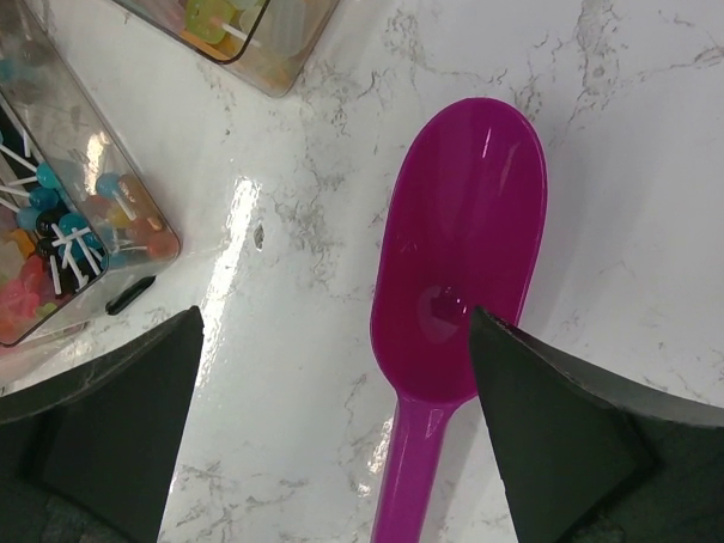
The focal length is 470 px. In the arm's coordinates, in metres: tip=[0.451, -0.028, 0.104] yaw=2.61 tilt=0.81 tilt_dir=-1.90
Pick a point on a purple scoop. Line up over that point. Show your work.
Purple scoop: pixel (466, 219)
Where the gripper would land: (371, 284)
Error right in the picture: about 0.044 m
Error up in the picture: about 0.033 m
Picture right, in the arm's axes = (cos(yaw), sin(yaw)) = (cos(2.61), sin(2.61)) = (-0.862, 0.507)
Picture up, in the arm's axes = (-sin(yaw), cos(yaw)) = (-0.507, -0.862)
Move = error right * picture right + error up * picture up = 0.044 * (-0.862, 0.507) + 0.033 * (-0.507, -0.862) = (-0.055, -0.006) m
Goal = tip + move = (0.451, -0.028) + (-0.055, -0.006) = (0.396, -0.034) m
Length of the move = sqrt((-0.055)^2 + (-0.006)^2) = 0.055 m
Lined up already (within 0.02 m)? 0.055 >= 0.02, so no
